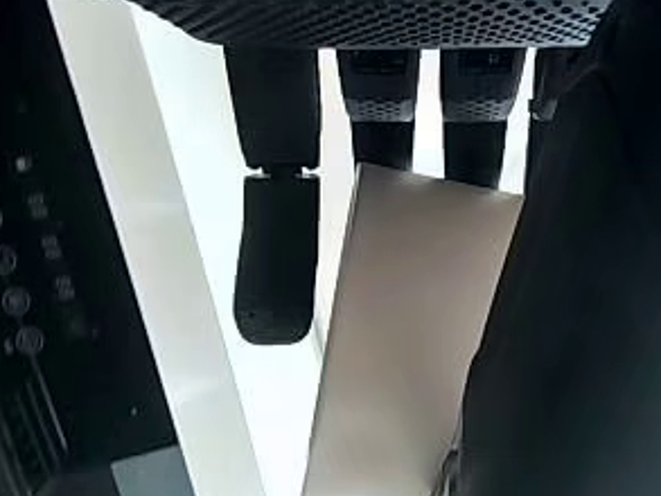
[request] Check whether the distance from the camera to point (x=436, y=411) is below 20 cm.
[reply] yep
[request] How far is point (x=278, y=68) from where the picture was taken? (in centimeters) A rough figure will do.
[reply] 13 cm
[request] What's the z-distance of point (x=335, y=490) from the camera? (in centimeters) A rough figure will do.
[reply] 15 cm
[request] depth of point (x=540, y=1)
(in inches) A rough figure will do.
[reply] 3 in
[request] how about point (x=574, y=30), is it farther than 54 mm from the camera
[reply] yep
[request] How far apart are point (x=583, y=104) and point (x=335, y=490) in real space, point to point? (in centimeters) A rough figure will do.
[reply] 10 cm
